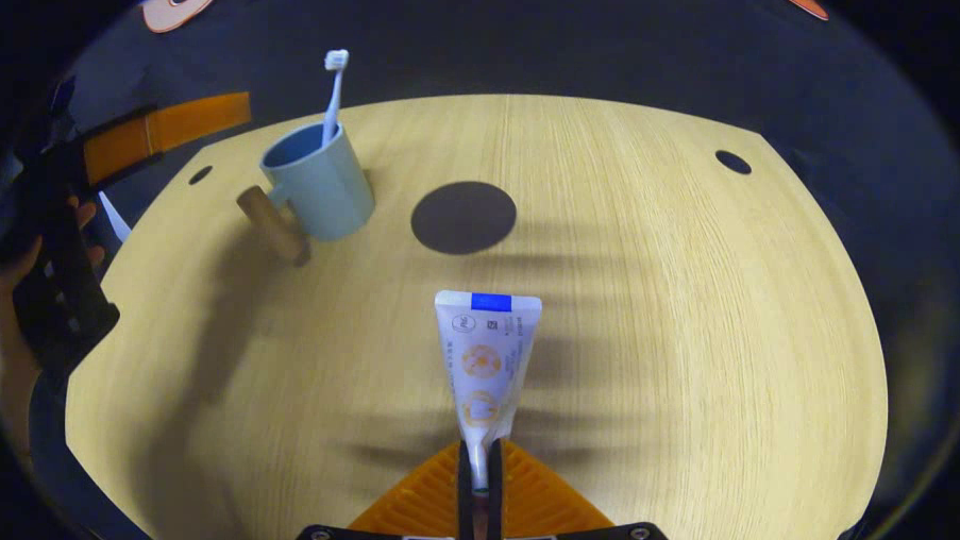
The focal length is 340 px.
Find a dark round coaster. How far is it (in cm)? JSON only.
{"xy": [465, 217], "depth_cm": 30.5}
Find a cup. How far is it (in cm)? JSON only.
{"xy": [321, 182], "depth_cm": 24.8}
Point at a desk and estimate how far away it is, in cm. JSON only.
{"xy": [695, 336], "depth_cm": 21.9}
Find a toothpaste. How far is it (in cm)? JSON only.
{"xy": [485, 363], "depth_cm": 14.0}
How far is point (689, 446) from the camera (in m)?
0.178
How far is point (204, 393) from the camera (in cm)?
23.4
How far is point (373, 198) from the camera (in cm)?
32.5
